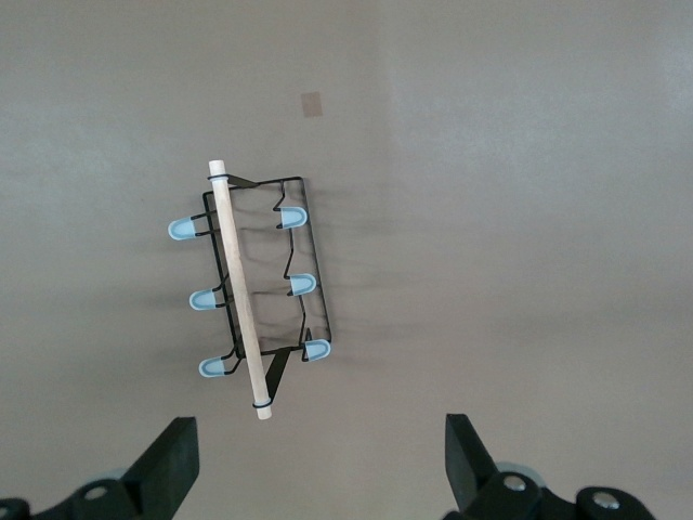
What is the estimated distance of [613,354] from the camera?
0.595 meters

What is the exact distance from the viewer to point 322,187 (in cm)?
54.7

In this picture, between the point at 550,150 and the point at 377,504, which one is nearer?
the point at 550,150

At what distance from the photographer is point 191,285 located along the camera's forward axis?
22.07 inches

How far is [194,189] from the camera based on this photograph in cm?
54.2

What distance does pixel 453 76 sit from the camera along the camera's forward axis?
20.92 inches

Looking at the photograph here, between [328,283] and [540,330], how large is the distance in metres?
0.305

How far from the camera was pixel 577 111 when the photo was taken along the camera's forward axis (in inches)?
21.36

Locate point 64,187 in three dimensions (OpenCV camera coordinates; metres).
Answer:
(-0.368, -0.099, 0.536)

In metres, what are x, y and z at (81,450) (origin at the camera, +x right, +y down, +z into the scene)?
(-0.380, 0.263, 0.590)

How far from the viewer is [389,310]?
22.63 inches

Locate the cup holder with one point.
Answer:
(256, 288)

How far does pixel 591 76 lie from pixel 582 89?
0.78 inches

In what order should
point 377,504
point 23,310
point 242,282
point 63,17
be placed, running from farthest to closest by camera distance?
1. point 377,504
2. point 23,310
3. point 63,17
4. point 242,282

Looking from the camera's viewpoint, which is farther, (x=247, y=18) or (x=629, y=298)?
(x=629, y=298)

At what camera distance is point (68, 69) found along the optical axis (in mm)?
515

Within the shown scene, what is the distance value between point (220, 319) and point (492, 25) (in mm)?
518

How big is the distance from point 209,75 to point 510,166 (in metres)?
0.403
